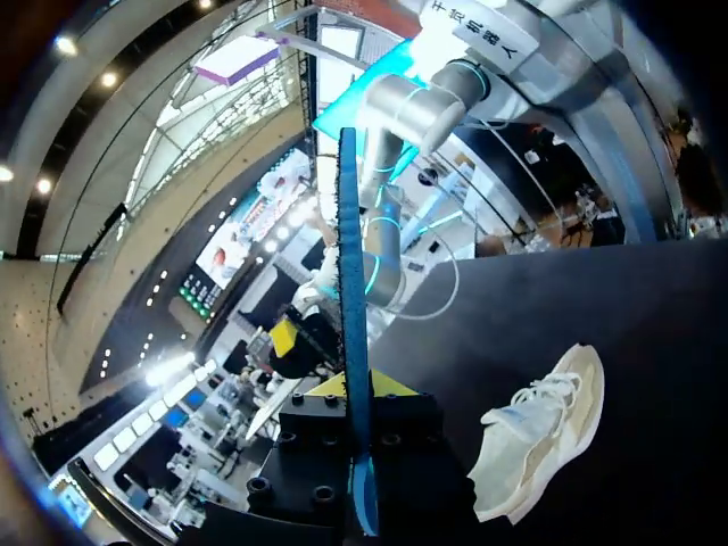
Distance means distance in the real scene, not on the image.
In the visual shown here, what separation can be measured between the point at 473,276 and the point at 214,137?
5.826 m

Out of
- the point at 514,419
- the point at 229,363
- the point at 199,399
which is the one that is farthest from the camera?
the point at 229,363

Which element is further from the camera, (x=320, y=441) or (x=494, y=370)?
(x=494, y=370)

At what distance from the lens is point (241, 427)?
4486 mm

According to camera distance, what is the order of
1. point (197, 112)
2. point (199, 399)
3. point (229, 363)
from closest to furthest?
point (197, 112), point (199, 399), point (229, 363)

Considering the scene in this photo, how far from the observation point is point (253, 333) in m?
6.312

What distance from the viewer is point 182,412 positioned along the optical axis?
14.188 feet

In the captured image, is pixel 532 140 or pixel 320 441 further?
pixel 532 140

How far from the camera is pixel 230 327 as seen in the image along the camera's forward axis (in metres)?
6.189

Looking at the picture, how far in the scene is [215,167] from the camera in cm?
447.7

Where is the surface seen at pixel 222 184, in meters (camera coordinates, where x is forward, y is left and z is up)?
(4.770, 3.338, 2.255)

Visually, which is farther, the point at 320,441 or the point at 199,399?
the point at 199,399

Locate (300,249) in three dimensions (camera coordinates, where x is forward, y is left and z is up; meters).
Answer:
(6.473, 1.671, 0.802)

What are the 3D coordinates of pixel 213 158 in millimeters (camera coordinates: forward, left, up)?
(4313, 3446, 2794)

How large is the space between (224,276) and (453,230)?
19.313 feet

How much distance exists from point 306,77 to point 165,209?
419.3cm

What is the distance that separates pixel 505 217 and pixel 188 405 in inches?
303.99

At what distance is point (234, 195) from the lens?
567.3 cm

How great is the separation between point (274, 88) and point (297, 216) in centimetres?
358.4

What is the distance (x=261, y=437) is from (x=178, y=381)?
6.245 meters

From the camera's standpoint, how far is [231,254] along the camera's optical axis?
236.96 inches

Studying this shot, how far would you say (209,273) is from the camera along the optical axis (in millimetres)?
5908

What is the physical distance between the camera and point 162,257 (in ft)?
14.816
